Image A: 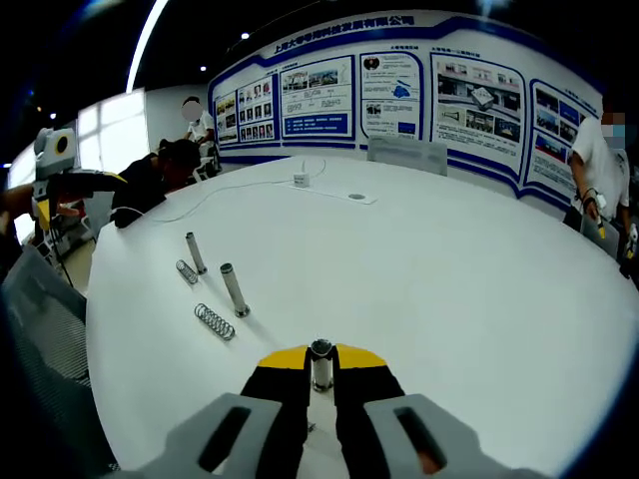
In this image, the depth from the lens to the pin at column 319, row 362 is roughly eleven centimetres.
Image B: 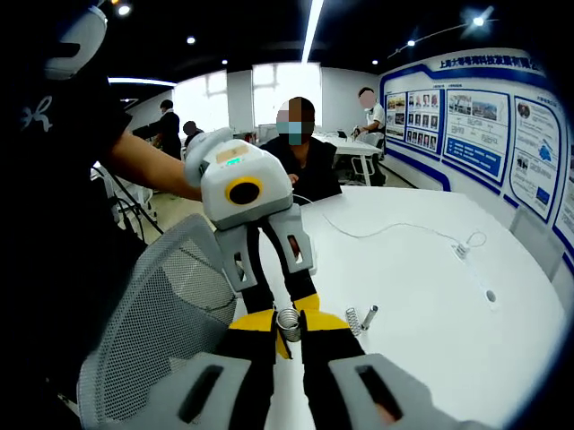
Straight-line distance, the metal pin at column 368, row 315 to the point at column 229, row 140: twenty-nine centimetres.
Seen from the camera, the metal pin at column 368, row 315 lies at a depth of twenty-four centimetres.
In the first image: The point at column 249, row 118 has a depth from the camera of two hundred ninety-one centimetres.
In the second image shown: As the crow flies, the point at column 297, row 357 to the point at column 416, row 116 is three hundred seventy-eight centimetres.
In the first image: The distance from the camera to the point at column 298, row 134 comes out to two hundred fifty-four centimetres.
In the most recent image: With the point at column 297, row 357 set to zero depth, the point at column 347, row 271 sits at fifteen centimetres.
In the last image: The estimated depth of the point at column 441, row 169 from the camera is two hundred eleven centimetres.
